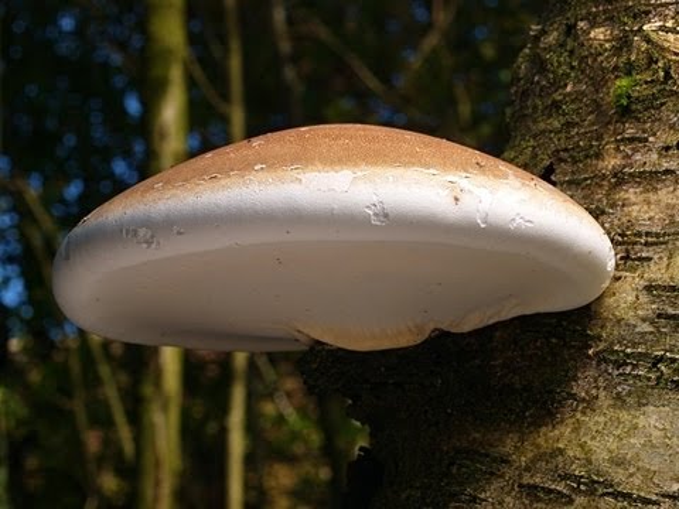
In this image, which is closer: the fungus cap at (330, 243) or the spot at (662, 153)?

Measured from the camera, the closer of the fungus cap at (330, 243) and the spot at (662, 153) is the fungus cap at (330, 243).

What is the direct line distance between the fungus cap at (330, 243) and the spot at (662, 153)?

Taking depth into account, the fungus cap at (330, 243) and the spot at (662, 153) are 5.8 inches apart.

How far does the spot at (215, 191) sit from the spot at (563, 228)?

The actual distance between the spot at (563, 228) and the spot at (215, 191) is close to 3.9 inches.

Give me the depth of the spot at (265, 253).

The distance from the camera to the spot at (265, 253) is 15.2 inches.

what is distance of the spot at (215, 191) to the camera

The distance between the camera and the spot at (215, 191) comes out to 14.5 inches.

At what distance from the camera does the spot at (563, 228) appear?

The spot at (563, 228) has a depth from the camera of 15.1 inches.

